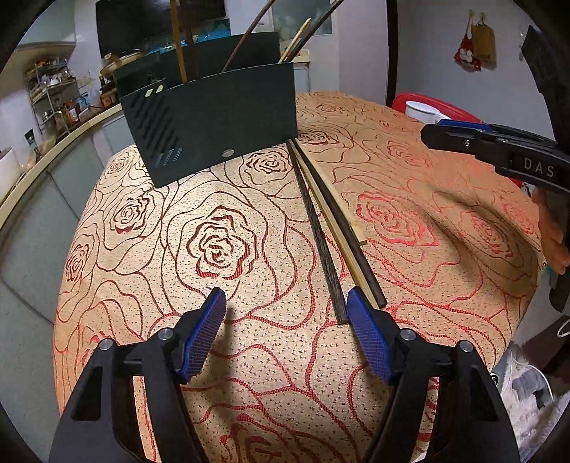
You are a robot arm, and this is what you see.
Question: which is deeper the surface at x=379, y=123 or the surface at x=255, y=190
Answer: the surface at x=379, y=123

Question: which is deeper the surface at x=312, y=135 or the surface at x=231, y=211
Answer: the surface at x=312, y=135

Question: which is deeper the surface at x=184, y=256 or the surface at x=253, y=119
Answer: the surface at x=253, y=119

Question: Depth estimate for the surface at x=398, y=147, please.
Answer: about 0.266 meters

